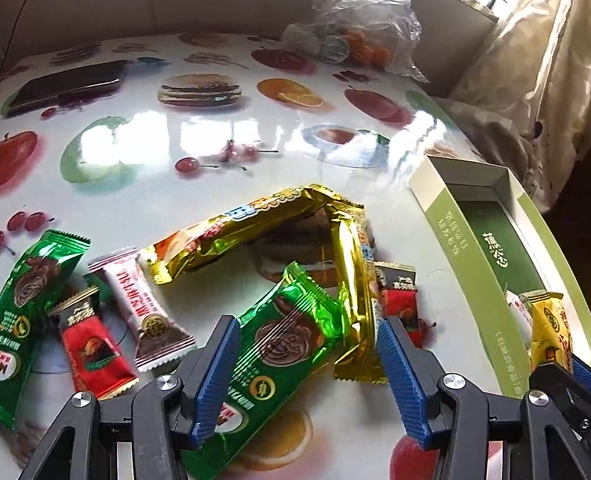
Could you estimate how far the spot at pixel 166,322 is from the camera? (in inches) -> 5.5 inches
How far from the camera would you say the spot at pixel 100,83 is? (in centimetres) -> 25.9 centimetres
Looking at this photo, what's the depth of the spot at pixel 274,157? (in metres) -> 0.254 metres
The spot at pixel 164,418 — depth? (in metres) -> 0.062 metres
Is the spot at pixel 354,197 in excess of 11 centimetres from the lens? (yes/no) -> yes
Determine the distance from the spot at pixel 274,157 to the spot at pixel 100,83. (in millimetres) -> 231 millimetres
